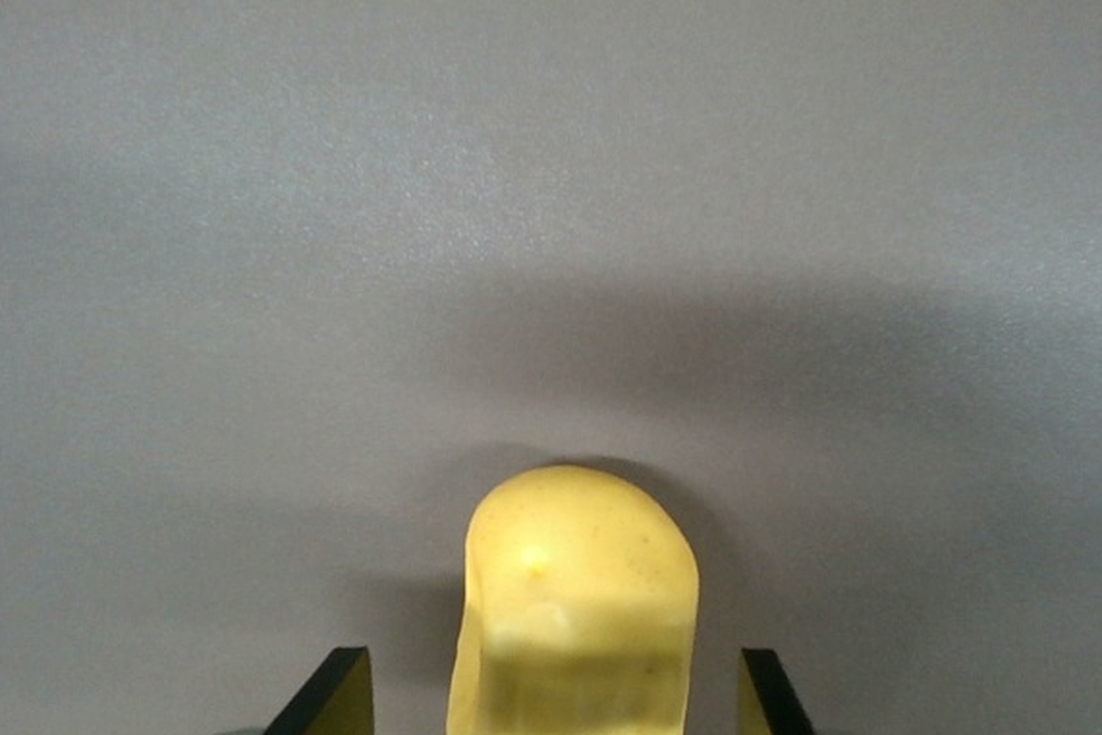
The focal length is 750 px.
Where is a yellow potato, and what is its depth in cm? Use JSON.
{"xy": [578, 637], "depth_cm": 13.7}
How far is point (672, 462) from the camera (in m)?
0.17
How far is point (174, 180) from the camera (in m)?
0.16
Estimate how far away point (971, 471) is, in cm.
17.1
